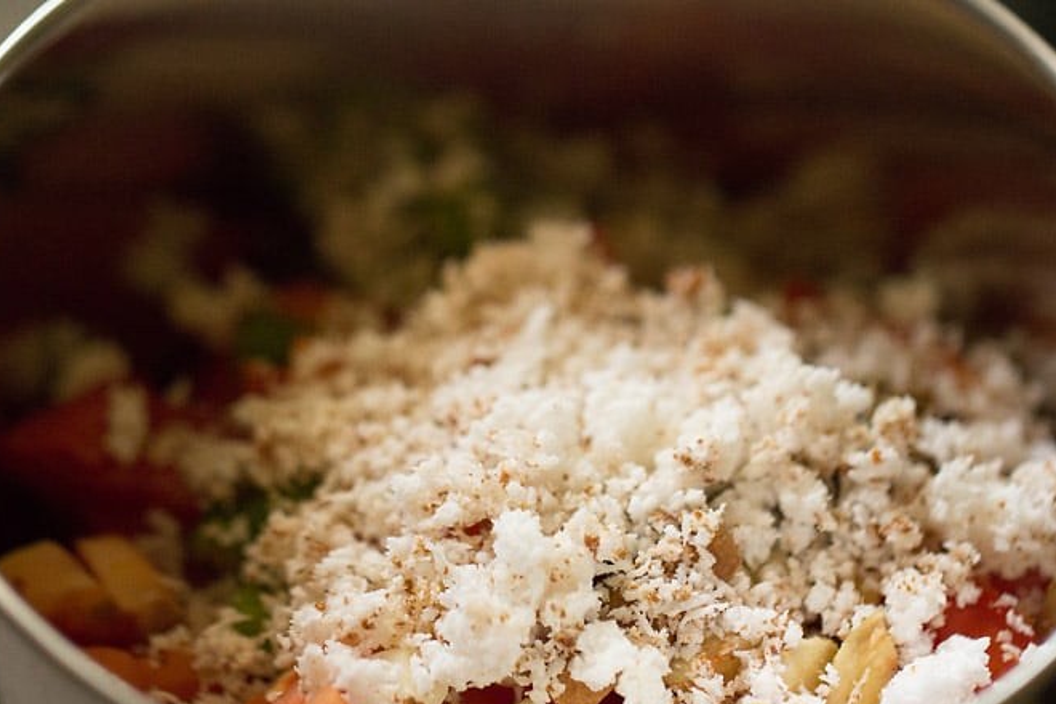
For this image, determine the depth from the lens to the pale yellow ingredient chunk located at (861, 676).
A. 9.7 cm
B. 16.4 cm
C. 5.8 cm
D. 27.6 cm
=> B. 16.4 cm
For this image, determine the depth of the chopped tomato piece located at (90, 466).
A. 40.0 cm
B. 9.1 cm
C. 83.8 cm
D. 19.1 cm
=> D. 19.1 cm
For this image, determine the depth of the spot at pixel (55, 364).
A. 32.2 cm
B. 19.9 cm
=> B. 19.9 cm
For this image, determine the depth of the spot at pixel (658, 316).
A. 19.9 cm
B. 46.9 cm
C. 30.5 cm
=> A. 19.9 cm
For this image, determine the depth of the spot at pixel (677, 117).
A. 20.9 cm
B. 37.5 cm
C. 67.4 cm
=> A. 20.9 cm
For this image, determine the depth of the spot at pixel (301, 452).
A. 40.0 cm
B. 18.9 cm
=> B. 18.9 cm
